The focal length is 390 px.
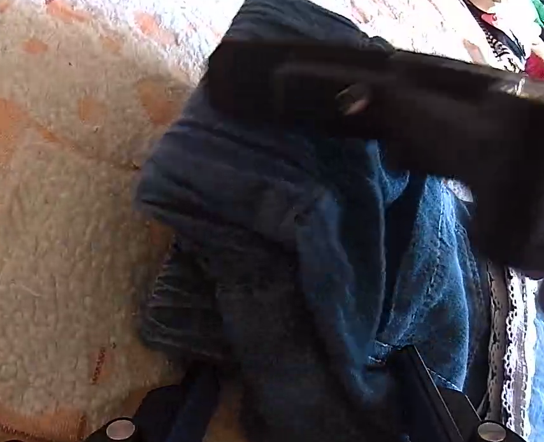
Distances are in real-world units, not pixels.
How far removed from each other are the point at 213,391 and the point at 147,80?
0.101 metres

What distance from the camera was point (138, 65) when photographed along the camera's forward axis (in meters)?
0.124

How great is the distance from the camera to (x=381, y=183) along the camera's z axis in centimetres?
9.3

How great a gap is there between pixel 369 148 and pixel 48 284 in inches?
3.24

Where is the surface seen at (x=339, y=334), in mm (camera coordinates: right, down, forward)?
(14, 24, 81)

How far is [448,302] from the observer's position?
116 mm

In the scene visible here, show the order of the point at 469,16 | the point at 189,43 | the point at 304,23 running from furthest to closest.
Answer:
the point at 469,16 > the point at 189,43 > the point at 304,23

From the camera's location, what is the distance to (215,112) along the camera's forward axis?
80 mm

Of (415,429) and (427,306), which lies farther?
(427,306)

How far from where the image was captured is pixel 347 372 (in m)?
0.083

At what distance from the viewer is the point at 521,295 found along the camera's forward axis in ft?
0.598

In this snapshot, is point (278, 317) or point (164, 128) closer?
point (278, 317)

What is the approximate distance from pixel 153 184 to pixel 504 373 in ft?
0.579

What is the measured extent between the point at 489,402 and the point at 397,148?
15.6 centimetres

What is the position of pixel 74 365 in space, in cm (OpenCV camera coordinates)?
(-4.8, 3.3, 8.1)

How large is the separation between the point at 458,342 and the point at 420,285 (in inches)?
1.46

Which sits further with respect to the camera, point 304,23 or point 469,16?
point 469,16

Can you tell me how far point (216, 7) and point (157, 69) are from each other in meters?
0.077

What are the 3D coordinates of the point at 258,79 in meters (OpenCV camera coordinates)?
(-0.003, -0.029, 0.076)

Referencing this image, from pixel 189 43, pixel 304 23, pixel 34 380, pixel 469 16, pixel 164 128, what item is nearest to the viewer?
pixel 34 380

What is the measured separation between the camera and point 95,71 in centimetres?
11.1

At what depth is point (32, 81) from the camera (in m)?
0.096

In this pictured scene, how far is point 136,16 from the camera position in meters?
0.137
